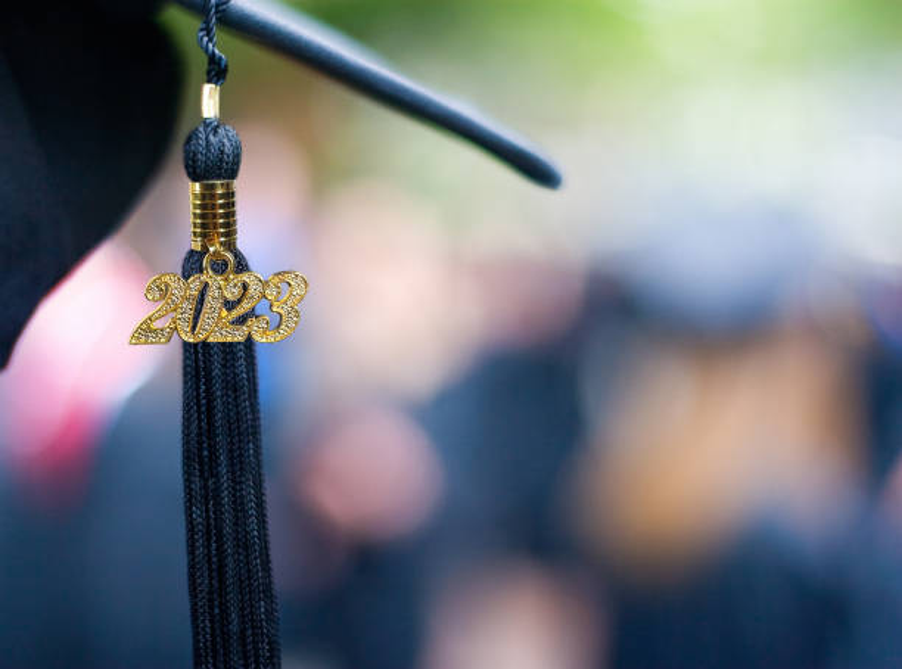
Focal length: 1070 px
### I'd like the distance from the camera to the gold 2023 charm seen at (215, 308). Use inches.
7.6 inches

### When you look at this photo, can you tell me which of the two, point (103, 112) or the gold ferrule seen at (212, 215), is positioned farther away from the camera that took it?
point (103, 112)

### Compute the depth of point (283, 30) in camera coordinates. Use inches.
7.9 inches

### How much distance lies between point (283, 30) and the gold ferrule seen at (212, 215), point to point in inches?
1.5 inches

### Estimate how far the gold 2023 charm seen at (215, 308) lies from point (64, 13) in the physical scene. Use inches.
2.9 inches

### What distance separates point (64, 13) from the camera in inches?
8.6 inches

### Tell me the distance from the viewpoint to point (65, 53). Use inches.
8.8 inches

